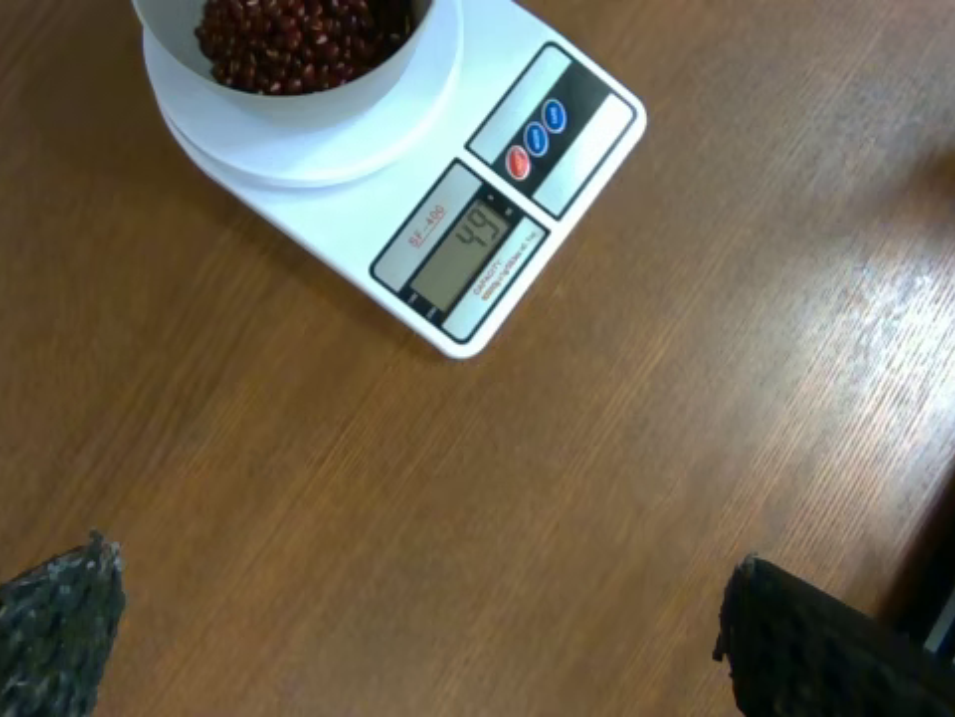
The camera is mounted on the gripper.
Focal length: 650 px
Give the along-axis distance from the fingertip plane to the display. Round it. Tell me briefly. Answer: 22 centimetres or so.
hand lined up w/ the display to within 1 centimetre? Reply YES or NO. Answer: NO
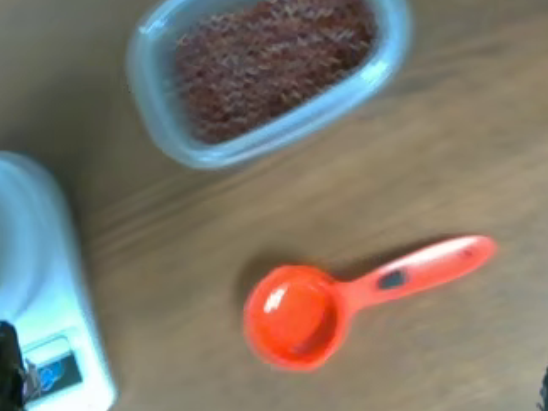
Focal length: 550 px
Give the along-axis distance from the fingertip plane to the scale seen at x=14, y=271. Round it. Tell me briefly. Answer: 25 centimetres or so.
